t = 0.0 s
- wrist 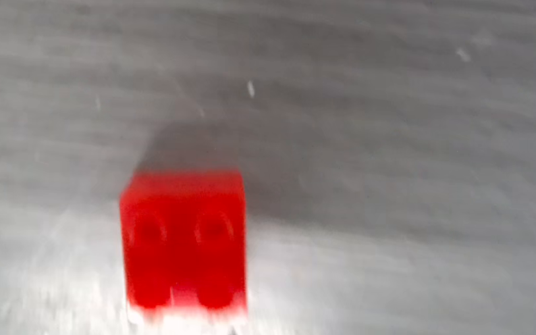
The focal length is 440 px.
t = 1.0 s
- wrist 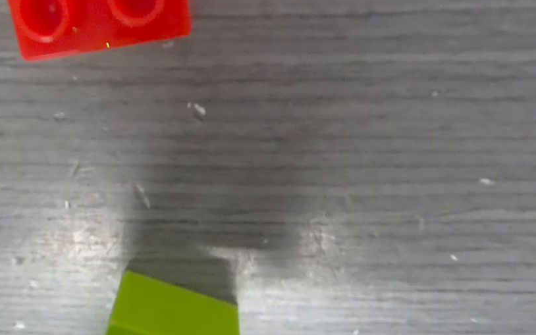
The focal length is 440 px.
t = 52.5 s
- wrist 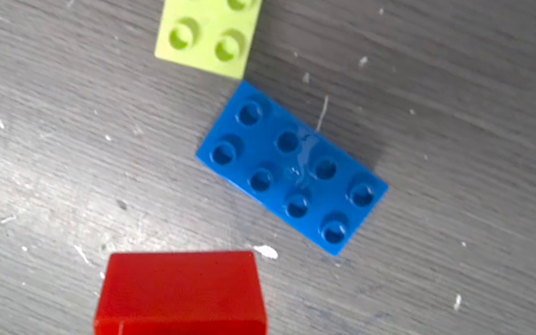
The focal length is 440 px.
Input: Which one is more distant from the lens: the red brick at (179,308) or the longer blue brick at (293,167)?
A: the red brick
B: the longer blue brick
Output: B: the longer blue brick
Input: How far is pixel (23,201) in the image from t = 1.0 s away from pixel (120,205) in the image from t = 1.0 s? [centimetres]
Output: 2.5 cm
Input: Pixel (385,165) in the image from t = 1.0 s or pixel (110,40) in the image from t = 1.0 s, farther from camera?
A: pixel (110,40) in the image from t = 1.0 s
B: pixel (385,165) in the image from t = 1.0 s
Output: B: pixel (385,165) in the image from t = 1.0 s
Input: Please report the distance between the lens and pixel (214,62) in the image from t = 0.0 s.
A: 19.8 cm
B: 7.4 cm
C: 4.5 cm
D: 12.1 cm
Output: D: 12.1 cm
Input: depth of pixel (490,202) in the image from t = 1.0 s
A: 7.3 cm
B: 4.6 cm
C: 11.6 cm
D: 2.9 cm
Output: C: 11.6 cm
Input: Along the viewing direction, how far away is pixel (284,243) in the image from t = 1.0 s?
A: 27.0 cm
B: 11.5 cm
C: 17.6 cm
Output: B: 11.5 cm
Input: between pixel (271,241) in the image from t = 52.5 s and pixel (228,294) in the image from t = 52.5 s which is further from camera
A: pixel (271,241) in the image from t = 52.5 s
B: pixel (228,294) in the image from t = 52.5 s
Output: A: pixel (271,241) in the image from t = 52.5 s
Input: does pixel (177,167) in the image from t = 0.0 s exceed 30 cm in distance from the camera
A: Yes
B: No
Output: B: No
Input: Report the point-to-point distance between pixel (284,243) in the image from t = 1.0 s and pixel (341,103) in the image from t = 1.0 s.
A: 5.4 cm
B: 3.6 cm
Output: B: 3.6 cm
